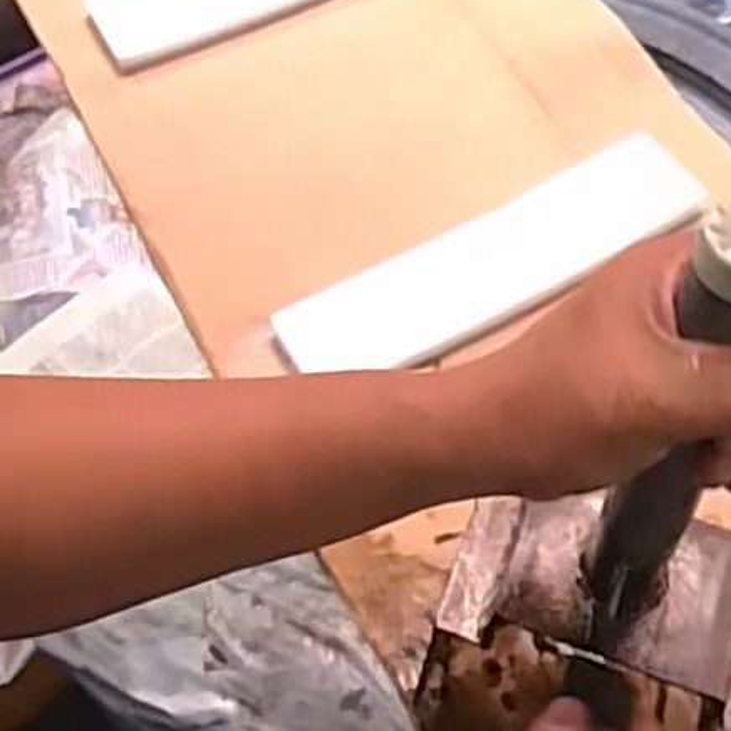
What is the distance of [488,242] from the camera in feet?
2.372

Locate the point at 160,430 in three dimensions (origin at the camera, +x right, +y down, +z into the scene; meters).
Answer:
(-0.071, 0.022, 0.381)

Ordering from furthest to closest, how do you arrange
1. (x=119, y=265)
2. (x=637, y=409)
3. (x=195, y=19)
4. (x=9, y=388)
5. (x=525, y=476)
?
(x=195, y=19) → (x=119, y=265) → (x=9, y=388) → (x=525, y=476) → (x=637, y=409)

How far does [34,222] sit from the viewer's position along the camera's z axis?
724 mm

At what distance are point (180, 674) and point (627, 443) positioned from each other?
32.5cm

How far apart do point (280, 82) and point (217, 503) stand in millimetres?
485

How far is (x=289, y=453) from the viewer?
37.2 cm

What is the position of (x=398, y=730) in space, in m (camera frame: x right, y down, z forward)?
(0.016, 0.174, 0.535)

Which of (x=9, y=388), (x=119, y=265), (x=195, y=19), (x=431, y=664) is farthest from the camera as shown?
(x=195, y=19)

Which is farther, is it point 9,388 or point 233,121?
point 233,121

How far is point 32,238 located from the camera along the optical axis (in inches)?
28.28

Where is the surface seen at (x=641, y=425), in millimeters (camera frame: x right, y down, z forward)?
(80, 17, 312)

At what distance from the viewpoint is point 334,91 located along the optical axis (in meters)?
0.785

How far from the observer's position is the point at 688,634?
436 mm

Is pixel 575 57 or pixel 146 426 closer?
pixel 146 426

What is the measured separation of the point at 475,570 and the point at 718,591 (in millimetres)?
103

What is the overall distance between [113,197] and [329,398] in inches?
16.62

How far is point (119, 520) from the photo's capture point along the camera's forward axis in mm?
383

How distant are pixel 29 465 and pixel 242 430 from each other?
75 mm

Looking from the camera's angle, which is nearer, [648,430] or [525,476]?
[648,430]

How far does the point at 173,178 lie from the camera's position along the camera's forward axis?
2.475ft

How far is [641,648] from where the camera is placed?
43.5 cm

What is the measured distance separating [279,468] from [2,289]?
38.1 centimetres
